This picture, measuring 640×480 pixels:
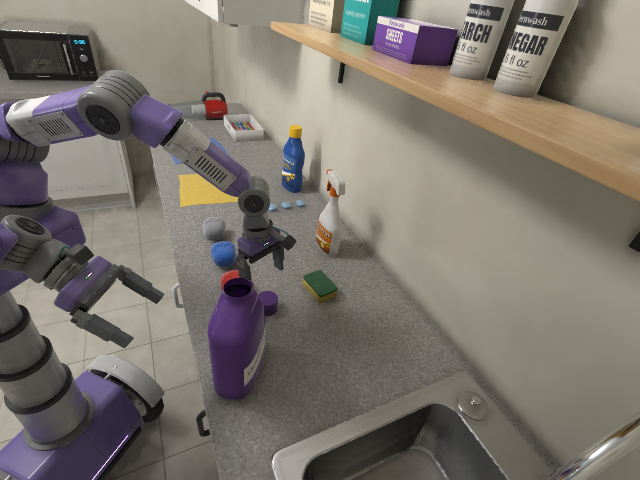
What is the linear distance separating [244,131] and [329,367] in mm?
1406

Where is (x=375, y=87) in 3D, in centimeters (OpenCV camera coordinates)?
(16.5, -45.2, 103.9)

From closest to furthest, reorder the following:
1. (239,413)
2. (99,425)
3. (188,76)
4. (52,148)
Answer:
(239,413), (99,425), (52,148), (188,76)

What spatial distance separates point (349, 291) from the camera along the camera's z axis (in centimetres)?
104.4

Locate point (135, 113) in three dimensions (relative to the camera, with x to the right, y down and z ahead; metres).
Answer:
(-0.322, -0.221, 0.611)

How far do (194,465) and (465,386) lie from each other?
119.4 cm

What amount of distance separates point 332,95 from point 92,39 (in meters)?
2.238

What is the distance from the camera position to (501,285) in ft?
2.487

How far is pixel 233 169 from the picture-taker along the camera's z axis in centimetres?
69.9

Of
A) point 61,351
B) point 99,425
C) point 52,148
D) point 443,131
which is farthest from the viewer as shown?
point 52,148

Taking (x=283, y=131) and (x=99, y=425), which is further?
(x=283, y=131)

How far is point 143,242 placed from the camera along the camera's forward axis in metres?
2.516

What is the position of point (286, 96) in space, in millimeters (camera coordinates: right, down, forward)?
(-159, -683, 1667)

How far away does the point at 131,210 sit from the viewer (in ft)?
9.239

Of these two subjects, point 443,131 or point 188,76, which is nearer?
point 443,131

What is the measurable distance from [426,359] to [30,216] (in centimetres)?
97.9

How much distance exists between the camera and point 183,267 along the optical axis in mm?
1045

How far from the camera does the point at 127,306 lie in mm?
2040

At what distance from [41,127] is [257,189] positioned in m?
0.419

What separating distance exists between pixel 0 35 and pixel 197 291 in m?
2.341

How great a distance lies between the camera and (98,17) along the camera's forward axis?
2.515 meters

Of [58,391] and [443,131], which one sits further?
[58,391]

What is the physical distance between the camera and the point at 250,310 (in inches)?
25.65
